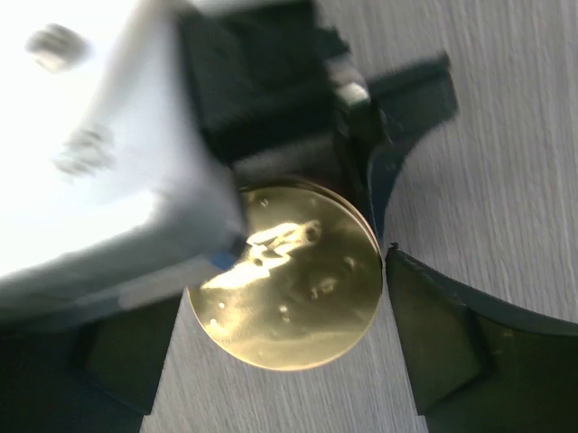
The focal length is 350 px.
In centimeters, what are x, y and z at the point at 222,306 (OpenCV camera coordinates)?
(-2.8, 3.8, 14.8)

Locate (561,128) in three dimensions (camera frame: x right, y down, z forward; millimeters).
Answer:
(144, -47, 186)

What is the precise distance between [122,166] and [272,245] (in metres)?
0.11

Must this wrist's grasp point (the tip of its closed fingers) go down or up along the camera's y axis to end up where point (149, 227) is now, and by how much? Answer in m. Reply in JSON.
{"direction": "up", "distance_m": 0.017}

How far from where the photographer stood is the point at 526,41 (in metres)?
0.18

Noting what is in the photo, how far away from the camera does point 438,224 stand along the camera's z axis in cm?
20.0

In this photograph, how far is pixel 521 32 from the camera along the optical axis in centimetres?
18.0

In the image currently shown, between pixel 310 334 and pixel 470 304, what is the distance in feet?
0.25

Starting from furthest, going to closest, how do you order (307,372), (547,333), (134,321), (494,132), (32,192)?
(307,372) > (494,132) > (134,321) > (547,333) > (32,192)

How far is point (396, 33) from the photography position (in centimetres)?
18.6

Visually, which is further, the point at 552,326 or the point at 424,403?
the point at 424,403

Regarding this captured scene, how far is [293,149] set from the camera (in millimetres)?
201

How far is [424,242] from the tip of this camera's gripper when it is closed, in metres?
0.10

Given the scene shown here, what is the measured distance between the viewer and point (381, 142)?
0.10 metres

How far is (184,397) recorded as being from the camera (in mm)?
235

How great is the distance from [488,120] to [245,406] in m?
0.23

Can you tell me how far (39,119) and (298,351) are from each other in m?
0.14

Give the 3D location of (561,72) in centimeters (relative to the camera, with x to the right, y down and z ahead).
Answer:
(14.1, -7.5, 18.2)

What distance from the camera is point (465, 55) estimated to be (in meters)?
0.18

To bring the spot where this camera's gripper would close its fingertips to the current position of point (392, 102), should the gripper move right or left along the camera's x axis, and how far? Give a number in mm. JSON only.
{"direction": "right", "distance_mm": 29}

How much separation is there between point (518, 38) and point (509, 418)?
18.8cm

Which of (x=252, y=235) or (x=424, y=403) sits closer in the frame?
(x=424, y=403)

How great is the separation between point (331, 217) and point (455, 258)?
0.10 meters

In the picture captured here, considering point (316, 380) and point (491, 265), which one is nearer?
point (491, 265)

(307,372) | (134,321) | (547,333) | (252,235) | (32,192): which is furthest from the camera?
(307,372)

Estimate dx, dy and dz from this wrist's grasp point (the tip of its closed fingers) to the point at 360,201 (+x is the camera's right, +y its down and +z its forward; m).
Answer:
(0.034, -0.024, 0.007)

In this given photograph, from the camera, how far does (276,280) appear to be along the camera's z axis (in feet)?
0.47
